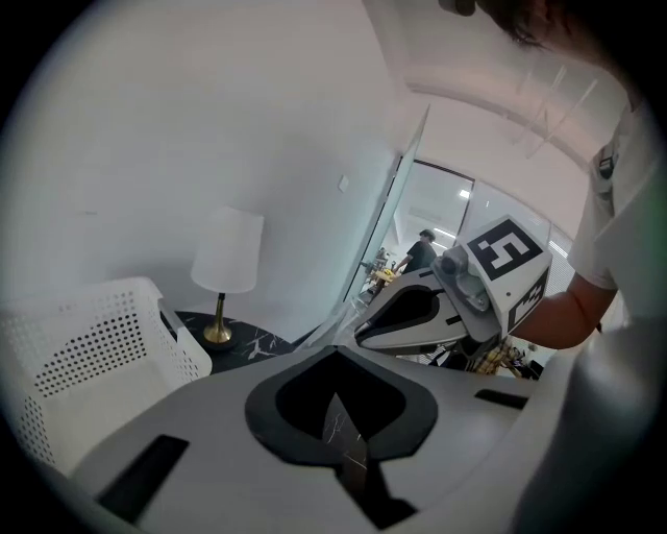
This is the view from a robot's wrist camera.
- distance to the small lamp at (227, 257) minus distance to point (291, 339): -36 inches
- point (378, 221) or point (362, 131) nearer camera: point (362, 131)
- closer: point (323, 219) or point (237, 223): point (237, 223)
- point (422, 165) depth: 62 inches
